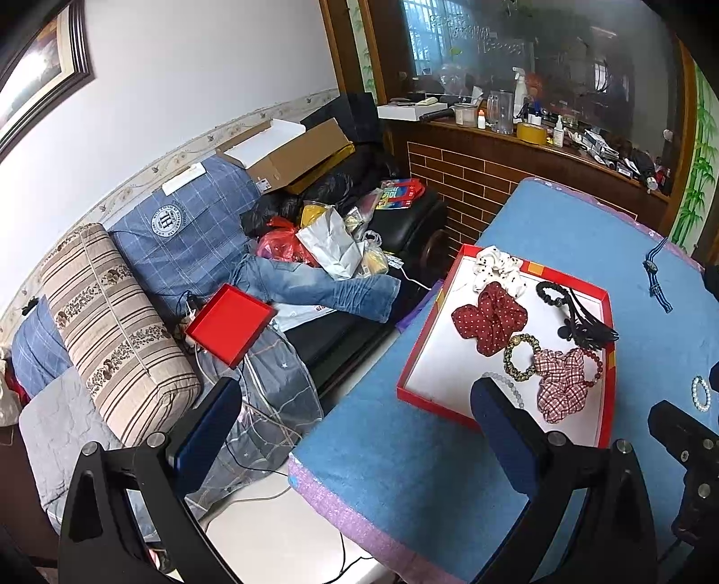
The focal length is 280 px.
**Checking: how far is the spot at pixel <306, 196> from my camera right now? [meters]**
Around 0.928 m

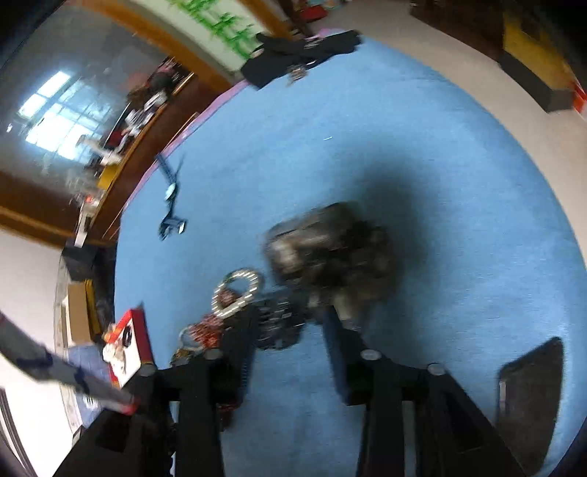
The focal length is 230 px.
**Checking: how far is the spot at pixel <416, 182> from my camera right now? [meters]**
Around 0.181 m

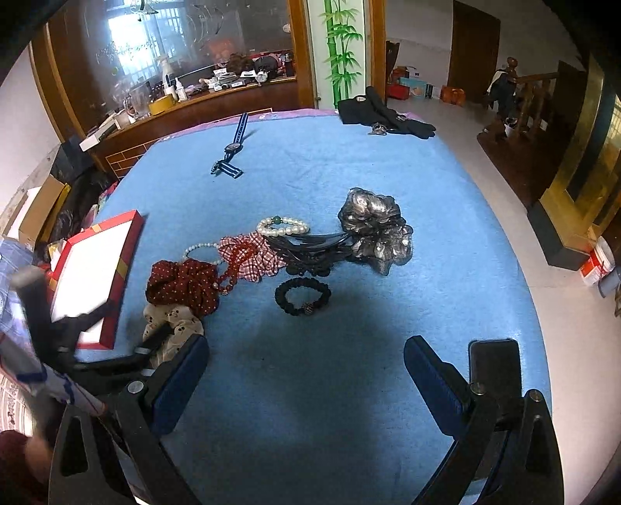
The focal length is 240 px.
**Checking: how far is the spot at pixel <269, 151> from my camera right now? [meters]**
Around 0.469 m

